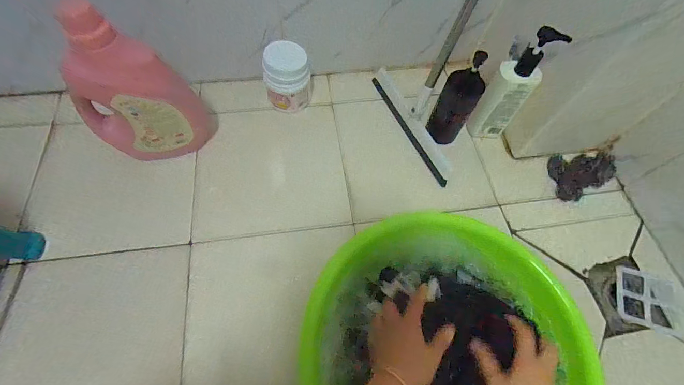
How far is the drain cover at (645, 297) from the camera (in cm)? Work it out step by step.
Opposite edges: (617, 266), (683, 336)
Actual span: about 17.2 cm
Span in the image = sqrt((683 - 617)^2 + (336 - 266)^2) = 96 px
Focal length: about 310 px
Depth = focal length * actual span / span in the image = 310 * 17.2 / 96 = 55.5 cm
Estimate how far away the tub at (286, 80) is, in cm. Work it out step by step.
Opposite edges: (283, 40), (290, 112)
Actual span: about 15.0 cm
Span in the image = sqrt((290 - 283)^2 + (112 - 40)^2) = 72 px
Depth = focal length * actual span / span in the image = 310 * 15.0 / 72 = 64.6 cm
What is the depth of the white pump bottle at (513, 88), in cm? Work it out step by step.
Opposite edges: (553, 27), (471, 135)
Actual span: about 26.0 cm
Span in the image = sqrt((553 - 471)^2 + (135 - 27)^2) = 136 px
Depth = focal length * actual span / span in the image = 310 * 26.0 / 136 = 59.3 cm
